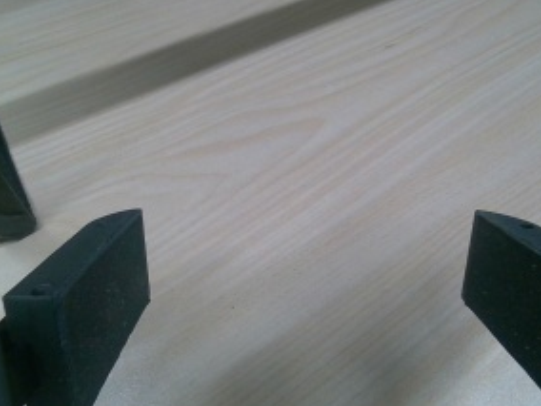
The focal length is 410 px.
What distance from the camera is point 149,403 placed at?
0.451ft

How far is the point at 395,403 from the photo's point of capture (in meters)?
0.14

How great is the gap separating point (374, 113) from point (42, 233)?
18.6cm

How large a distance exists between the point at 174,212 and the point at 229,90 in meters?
0.10

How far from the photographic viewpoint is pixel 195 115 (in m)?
0.24

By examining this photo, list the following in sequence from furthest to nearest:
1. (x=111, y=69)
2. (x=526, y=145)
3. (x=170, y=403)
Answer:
1. (x=111, y=69)
2. (x=526, y=145)
3. (x=170, y=403)

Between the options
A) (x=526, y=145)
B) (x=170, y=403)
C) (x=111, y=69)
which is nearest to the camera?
(x=170, y=403)

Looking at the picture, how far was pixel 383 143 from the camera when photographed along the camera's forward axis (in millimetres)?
225

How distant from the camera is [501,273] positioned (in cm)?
8.6

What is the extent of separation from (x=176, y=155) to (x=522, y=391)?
18.2 centimetres

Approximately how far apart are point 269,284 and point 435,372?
0.07m

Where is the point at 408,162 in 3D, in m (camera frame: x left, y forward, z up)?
(-0.072, 0.215, 0.021)

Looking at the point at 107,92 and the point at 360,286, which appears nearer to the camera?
the point at 360,286

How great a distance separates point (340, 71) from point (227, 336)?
7.60 inches

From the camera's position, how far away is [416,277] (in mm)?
169

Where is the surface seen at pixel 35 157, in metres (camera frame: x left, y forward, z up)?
(0.126, 0.221, 0.025)

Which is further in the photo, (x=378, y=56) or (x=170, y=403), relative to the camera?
(x=378, y=56)

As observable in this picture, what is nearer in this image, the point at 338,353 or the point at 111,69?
the point at 338,353

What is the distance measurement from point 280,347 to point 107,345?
0.277 ft

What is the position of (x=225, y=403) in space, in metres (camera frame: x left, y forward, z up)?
(0.015, 0.138, -0.067)

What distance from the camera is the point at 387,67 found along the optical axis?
278mm

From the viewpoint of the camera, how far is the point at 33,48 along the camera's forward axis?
0.996 feet

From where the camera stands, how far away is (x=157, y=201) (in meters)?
0.20
